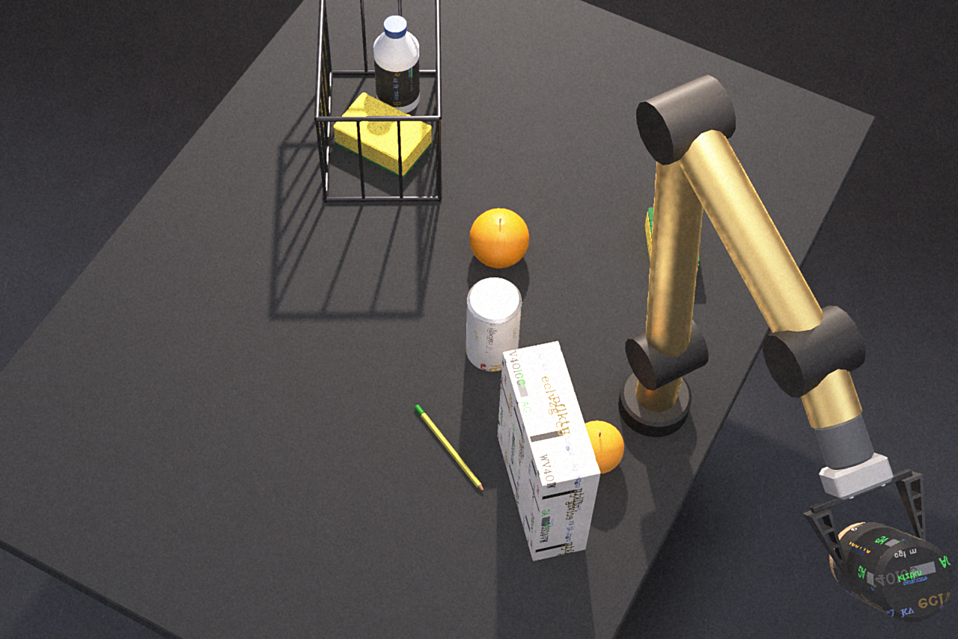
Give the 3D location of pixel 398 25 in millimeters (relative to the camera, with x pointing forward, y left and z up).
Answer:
(2014, 107, 391)

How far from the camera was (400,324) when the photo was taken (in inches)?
76.37

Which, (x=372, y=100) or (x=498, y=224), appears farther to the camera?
(x=372, y=100)

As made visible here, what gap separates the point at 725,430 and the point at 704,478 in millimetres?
101

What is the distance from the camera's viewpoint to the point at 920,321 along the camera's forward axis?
270.3 cm

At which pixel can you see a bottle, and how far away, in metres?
(397, 66), 2.041 metres

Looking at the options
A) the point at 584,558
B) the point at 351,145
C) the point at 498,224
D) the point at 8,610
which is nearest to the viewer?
the point at 584,558

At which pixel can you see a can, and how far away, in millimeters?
(492,322), 1804 millimeters

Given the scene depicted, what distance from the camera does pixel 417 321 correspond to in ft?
6.374

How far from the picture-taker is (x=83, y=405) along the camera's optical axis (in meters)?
1.867

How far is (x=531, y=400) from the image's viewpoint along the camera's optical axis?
1653mm

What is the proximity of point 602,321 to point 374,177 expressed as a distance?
379 mm

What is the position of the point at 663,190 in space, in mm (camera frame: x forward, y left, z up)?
(1534, -187, 131)

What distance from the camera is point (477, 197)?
205.0 cm

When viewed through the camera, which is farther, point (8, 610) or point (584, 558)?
point (8, 610)

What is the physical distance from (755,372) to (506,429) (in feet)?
3.205

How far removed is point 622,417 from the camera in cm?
186.6

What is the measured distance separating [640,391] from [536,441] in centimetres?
24.5

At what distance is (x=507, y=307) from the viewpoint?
181.2cm
